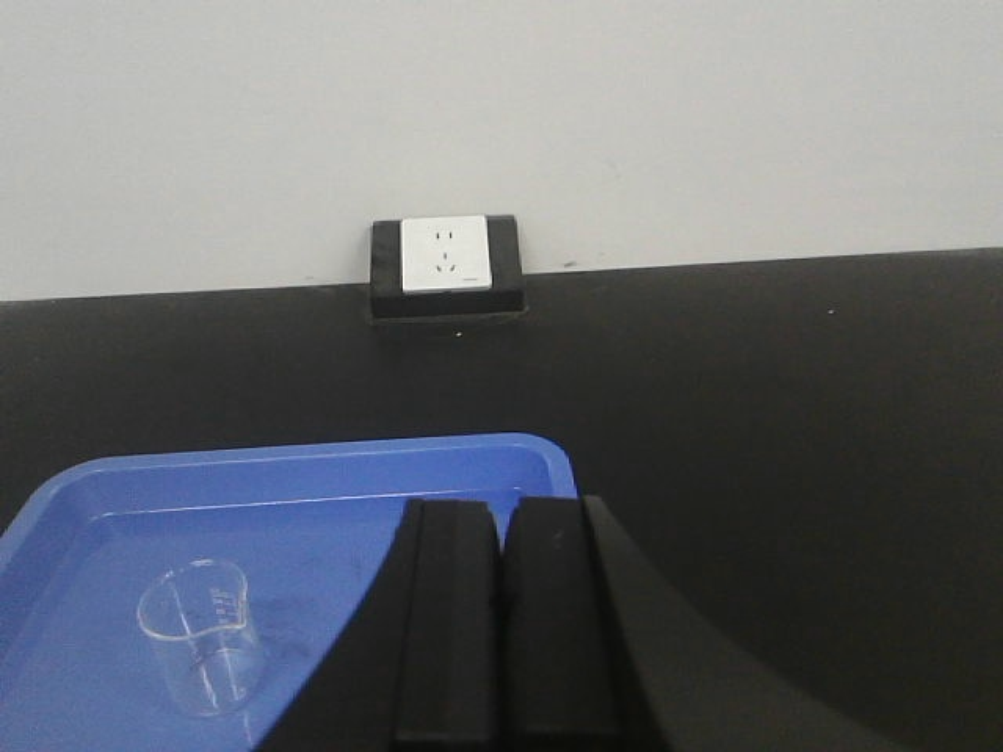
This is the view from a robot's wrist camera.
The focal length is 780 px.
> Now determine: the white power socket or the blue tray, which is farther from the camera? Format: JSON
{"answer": "white power socket"}
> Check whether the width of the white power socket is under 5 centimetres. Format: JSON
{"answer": false}
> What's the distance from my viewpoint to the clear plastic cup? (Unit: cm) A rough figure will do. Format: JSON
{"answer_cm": 39}
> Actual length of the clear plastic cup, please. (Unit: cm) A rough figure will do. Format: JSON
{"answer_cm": 7}
